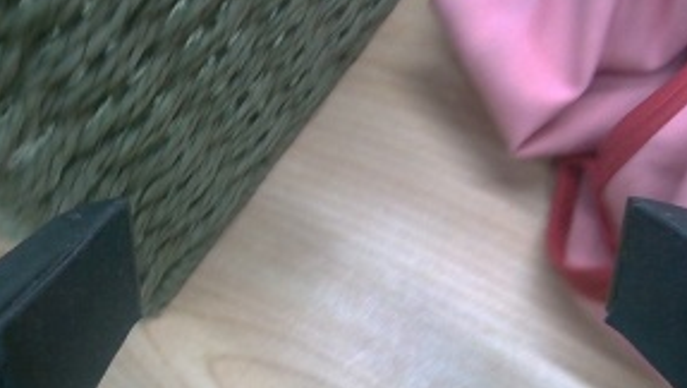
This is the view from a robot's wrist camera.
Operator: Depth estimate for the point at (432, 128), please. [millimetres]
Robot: 183 mm
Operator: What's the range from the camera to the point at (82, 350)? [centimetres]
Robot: 7.4 cm
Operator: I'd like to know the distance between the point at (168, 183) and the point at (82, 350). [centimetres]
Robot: 6.1 cm
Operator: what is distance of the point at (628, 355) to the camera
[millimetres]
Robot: 144 mm
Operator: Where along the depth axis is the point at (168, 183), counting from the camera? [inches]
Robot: 5.1 in
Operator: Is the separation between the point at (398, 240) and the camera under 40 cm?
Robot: yes
